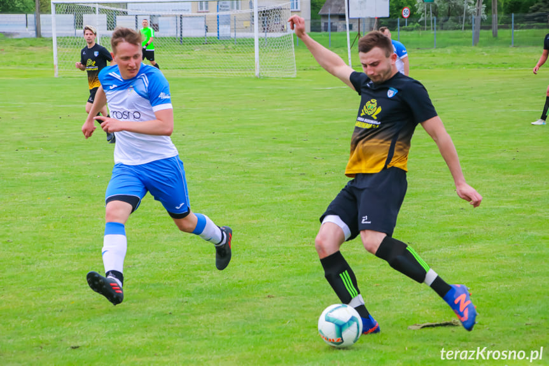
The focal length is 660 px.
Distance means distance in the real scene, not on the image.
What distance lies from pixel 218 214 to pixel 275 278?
2.39 m

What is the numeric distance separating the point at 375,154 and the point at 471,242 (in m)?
2.54

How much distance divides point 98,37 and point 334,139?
71.5 feet

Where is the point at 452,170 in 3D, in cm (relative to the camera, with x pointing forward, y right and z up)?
(447, 121, 8)

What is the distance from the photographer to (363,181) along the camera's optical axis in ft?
15.1

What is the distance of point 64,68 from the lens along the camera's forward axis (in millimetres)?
34281

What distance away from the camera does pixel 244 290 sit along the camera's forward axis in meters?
5.46

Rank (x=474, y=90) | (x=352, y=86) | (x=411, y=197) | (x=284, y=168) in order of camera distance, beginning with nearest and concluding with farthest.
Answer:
(x=352, y=86) < (x=411, y=197) < (x=284, y=168) < (x=474, y=90)

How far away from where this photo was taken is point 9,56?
46.0m

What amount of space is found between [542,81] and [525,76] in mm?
3280

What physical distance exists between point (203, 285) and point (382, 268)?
1615 millimetres

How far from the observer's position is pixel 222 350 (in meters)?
4.20

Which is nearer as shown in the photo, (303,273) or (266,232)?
(303,273)

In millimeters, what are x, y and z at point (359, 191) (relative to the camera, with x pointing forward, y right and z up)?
(4590, 595, -62)

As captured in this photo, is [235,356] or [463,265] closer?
[235,356]

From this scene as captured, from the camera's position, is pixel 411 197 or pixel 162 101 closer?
pixel 162 101

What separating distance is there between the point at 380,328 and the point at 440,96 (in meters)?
17.5

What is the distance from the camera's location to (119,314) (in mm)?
4949

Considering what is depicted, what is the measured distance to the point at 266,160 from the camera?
1137 cm

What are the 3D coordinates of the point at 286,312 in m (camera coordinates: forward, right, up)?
(4.93, 0.09, -0.97)

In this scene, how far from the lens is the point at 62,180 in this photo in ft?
32.5

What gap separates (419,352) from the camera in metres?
4.07

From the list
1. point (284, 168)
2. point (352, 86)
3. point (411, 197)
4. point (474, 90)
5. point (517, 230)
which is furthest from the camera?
point (474, 90)
